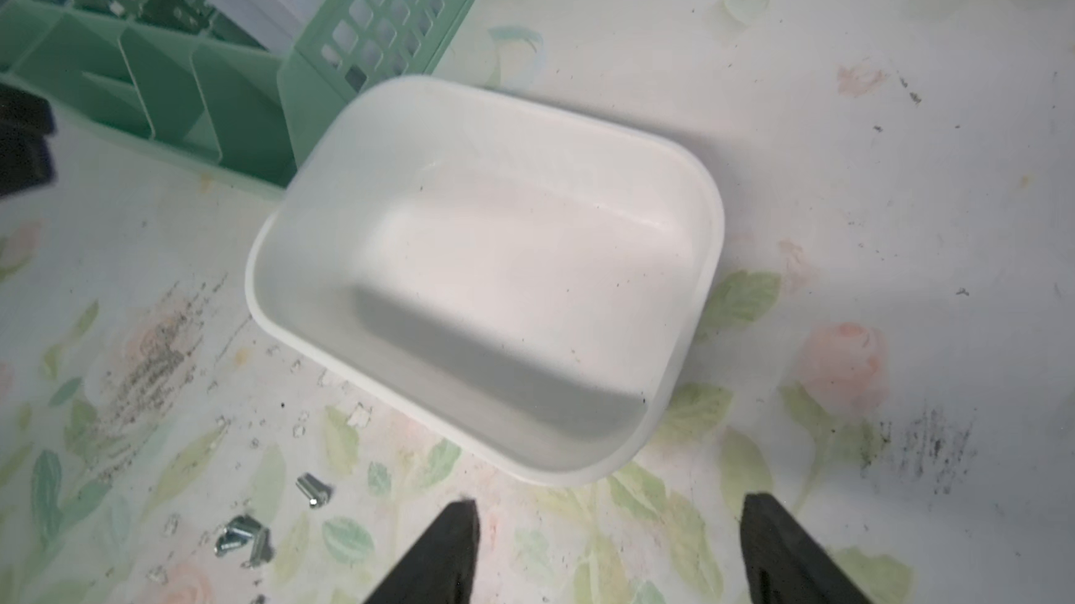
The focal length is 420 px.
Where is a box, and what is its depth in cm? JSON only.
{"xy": [514, 276], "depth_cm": 27.9}
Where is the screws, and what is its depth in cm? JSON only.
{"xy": [248, 535], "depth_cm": 24.8}
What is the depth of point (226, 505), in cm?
26.1
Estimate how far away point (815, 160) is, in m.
0.271
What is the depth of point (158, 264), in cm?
34.4
